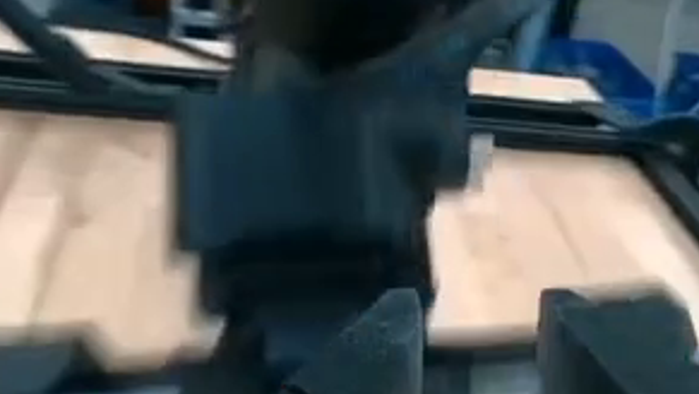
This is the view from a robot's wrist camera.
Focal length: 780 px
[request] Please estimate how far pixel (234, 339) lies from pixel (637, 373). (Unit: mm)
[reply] 137 millimeters
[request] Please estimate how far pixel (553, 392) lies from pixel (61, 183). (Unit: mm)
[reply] 533 millimeters
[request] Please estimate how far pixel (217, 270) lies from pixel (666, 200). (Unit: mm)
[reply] 569 millimeters
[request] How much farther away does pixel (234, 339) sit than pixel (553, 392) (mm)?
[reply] 104 millimeters
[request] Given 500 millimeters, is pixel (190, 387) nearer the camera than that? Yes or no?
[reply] Yes
